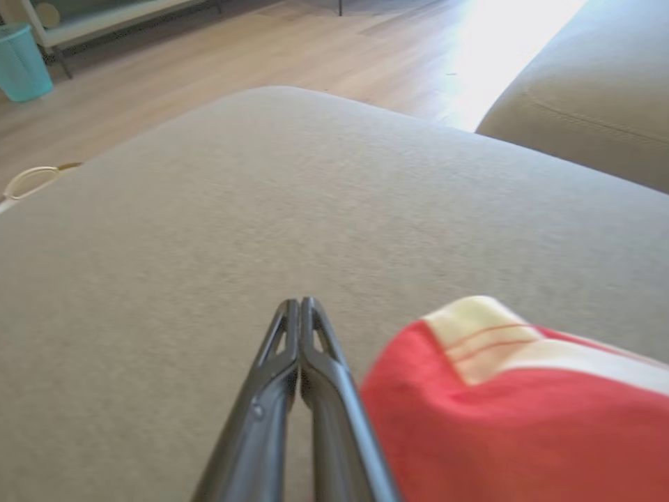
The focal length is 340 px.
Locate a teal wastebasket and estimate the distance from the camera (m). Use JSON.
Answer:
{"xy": [11, 58], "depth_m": 1.238}

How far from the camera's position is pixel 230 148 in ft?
1.007

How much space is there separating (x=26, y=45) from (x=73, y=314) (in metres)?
1.757

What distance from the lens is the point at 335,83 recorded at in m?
1.366

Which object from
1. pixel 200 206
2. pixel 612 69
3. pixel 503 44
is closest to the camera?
pixel 200 206

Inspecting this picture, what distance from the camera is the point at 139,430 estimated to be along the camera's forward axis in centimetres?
14.1

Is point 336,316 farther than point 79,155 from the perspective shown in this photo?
No

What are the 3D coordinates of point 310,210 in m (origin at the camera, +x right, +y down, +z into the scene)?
(-0.017, -0.027, 0.236)

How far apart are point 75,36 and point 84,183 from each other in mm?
1735

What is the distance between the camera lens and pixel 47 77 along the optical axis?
1399 millimetres

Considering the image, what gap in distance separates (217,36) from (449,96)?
1266 millimetres

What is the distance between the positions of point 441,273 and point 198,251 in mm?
146

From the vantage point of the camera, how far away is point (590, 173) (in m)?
0.267

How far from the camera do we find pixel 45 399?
15.2 centimetres

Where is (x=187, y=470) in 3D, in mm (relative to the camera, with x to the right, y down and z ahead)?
(-61, 91, 130)

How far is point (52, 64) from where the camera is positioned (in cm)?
162.6

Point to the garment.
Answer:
(545, 431)

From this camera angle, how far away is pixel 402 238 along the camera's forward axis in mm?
214

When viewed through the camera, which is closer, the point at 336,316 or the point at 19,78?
the point at 336,316
